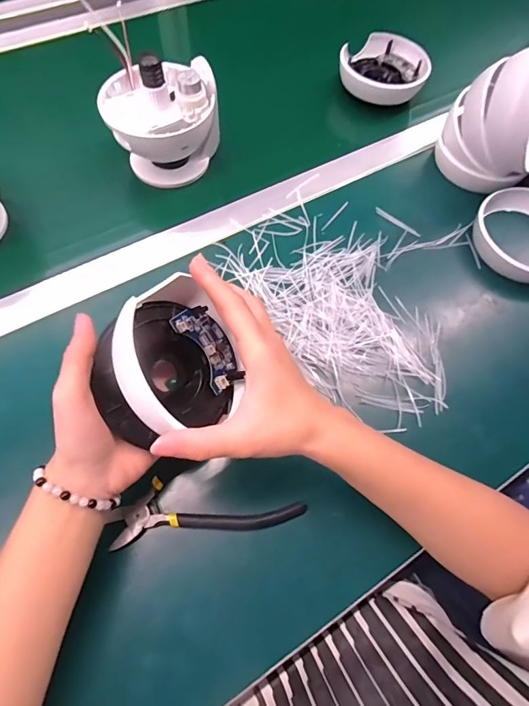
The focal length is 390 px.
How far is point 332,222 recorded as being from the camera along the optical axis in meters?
0.443

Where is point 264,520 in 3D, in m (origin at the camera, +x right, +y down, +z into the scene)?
(0.000, 0.133, 0.310)

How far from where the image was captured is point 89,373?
24.1cm

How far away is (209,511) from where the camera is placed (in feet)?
1.010

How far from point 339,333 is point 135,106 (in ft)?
1.045

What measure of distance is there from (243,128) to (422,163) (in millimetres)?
712

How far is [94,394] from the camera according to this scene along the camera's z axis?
0.243 meters

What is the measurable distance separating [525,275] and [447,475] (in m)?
0.256

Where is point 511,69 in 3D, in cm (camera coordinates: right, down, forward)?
(25.3, -29.0, 40.0)

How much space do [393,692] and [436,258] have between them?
401 mm

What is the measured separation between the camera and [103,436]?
248 mm

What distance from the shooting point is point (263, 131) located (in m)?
1.067

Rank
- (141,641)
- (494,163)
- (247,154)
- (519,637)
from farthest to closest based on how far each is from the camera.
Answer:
(247,154) → (494,163) → (141,641) → (519,637)

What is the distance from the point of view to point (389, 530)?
0.302 meters

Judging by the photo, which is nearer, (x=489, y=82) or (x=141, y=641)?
(x=141, y=641)

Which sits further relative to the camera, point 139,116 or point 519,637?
point 139,116

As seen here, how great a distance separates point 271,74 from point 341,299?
0.896 metres

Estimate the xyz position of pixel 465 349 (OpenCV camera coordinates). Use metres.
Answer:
(0.199, -0.004, 0.387)

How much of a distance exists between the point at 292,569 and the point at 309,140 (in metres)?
1.093

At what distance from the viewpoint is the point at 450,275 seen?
42.7cm

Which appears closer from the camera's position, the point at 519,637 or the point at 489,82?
the point at 519,637

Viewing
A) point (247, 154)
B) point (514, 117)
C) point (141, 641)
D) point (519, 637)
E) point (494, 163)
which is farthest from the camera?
point (247, 154)

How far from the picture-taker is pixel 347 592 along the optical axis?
0.949ft
